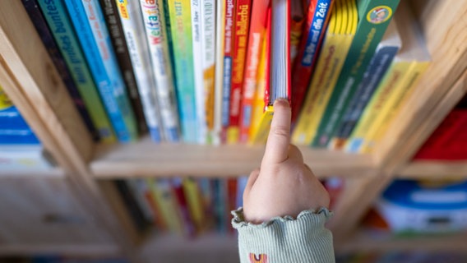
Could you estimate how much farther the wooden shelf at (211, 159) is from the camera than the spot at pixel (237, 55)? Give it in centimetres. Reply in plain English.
by 14.1 centimetres

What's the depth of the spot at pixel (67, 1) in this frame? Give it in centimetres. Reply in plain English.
Somewhere near 69.3 centimetres.

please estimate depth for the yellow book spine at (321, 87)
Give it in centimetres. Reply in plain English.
Maybe 80.3 centimetres.

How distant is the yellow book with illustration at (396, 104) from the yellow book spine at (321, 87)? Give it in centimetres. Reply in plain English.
Somewhere around 9.8 centimetres.

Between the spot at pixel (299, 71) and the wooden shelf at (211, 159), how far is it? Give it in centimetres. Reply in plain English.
Roughly 19.2 centimetres in a straight line.

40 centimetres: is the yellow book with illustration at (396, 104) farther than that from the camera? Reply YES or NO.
YES

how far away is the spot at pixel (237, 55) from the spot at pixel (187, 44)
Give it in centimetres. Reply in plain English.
About 5.7 centimetres apart.

